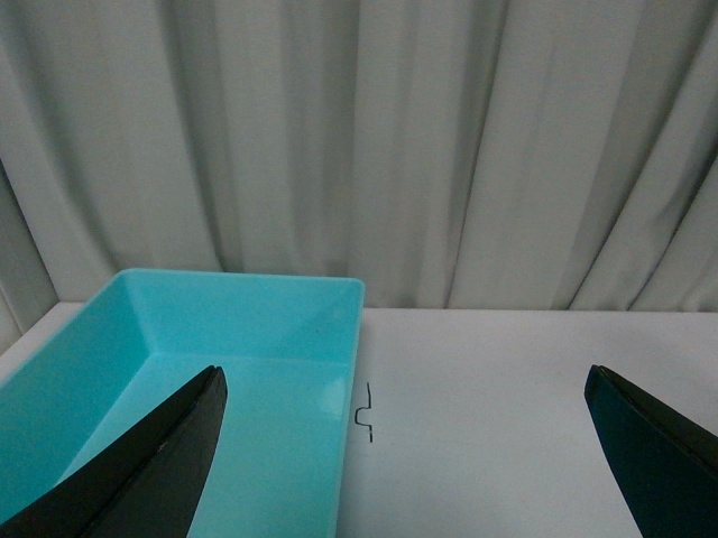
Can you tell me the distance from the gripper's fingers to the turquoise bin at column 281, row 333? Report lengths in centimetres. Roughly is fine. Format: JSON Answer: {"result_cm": 38}
